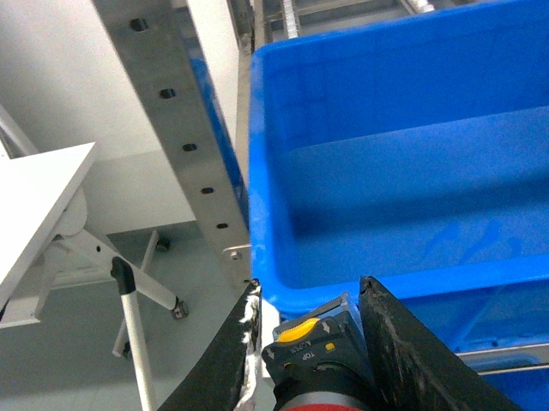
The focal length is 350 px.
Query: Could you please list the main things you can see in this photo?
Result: I can see a blue bin, a metal post with holes, a white tabletop with pale legs, a grey floor, and dark gripper fingers around a dark item with yellow and red parts.
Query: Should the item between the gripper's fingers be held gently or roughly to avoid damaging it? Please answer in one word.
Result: Gently
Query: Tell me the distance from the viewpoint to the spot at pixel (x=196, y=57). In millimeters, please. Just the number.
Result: 266
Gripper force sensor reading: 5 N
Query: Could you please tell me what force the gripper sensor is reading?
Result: The gripper force sensor is reading 5 N.
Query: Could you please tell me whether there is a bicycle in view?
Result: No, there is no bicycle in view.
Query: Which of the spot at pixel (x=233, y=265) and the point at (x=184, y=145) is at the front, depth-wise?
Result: point at (x=184, y=145)
